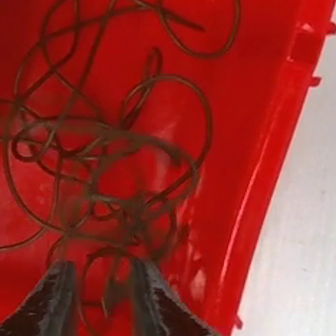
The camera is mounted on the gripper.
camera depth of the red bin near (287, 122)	17.5cm
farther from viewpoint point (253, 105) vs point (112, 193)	point (112, 193)
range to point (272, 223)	25.8cm
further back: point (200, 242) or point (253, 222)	point (200, 242)
